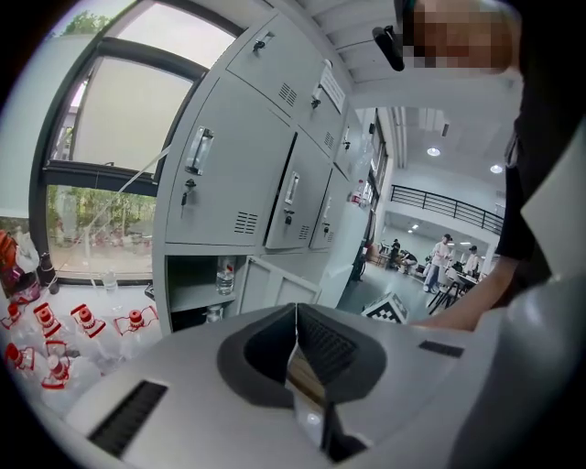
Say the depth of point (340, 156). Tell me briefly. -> Along the camera's viewing axis, point (340, 156) is 67.1 centimeters out.
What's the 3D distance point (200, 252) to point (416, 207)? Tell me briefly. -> A string stretched from point (200, 252) to point (416, 207) would measure 589.9 centimeters.
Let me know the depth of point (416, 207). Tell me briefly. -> In camera coordinates, point (416, 207) has a depth of 389.7 centimeters.
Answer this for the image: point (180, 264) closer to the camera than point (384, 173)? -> Yep
